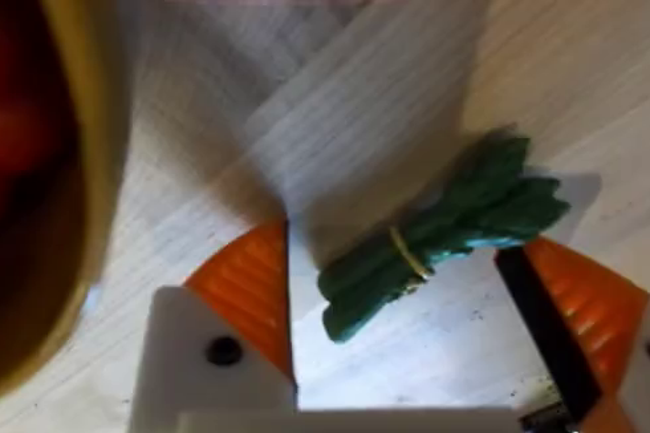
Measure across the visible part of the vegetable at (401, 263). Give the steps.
Physical size ≈ 9.1 cm
Edges: (324, 319), (525, 176)
Size in the image = √((525 - 324)² + (319 - 176)²) = 247 px
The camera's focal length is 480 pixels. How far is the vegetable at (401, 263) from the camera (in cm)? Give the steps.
Depth = focal length × physical size / size in the image = 480 × 9.1 / 247 = 17.7 cm
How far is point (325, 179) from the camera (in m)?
0.180
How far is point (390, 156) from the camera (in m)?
0.176
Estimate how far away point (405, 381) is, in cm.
26.5
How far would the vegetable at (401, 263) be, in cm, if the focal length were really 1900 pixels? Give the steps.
Depth = focal length × physical size / size in the image = 1900 × 9.1 / 247 = 70.0 cm
